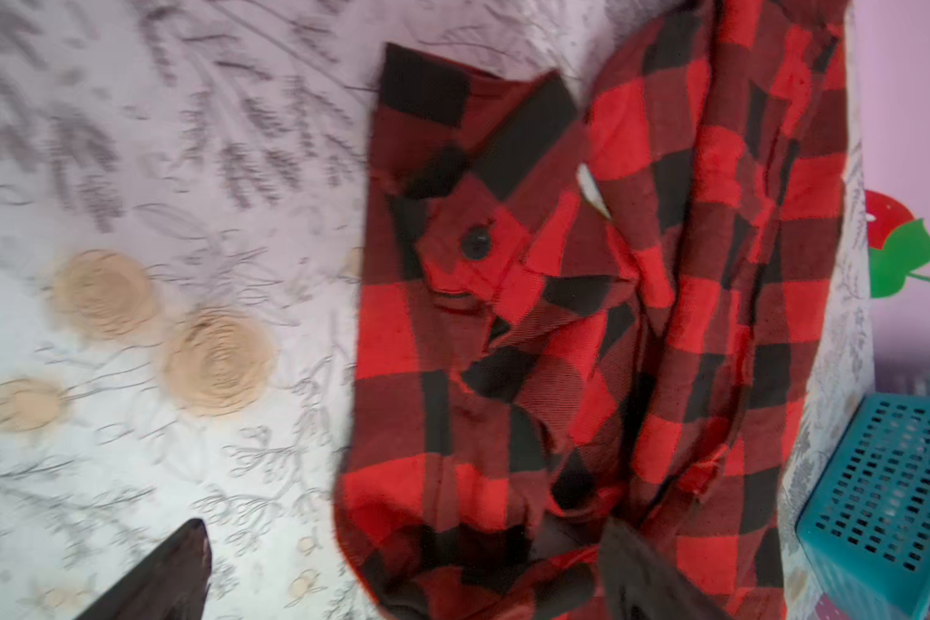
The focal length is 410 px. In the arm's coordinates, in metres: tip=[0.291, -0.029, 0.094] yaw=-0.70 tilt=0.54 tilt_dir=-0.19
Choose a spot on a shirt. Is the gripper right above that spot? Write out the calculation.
Shirt: at (583, 367)
Spot straight below the gripper: (308, 397)
Gap right in the picture ≈ 0.132 m
Gap up in the picture ≈ -0.003 m
Picture right, in the arm's axes = (cos(yaw), sin(yaw)) = (cos(-0.70), sin(-0.70)) = (0.765, -0.644)
Picture up, in the arm's axes = (-sin(yaw), cos(yaw)) = (0.644, 0.765)
Move = gap right * picture right + gap up * picture up = 0.132 * (0.765, -0.644) + (-0.003) * (0.644, 0.765) = (0.099, -0.087) m
Target = tip + move = (0.291, -0.029) + (0.099, -0.087) = (0.390, -0.116) m
Distance to move = sqrt(0.099^2 + (-0.087)^2) = 0.132 m
Lined up (within 0.02 m)? 0.132 >= 0.02, so no
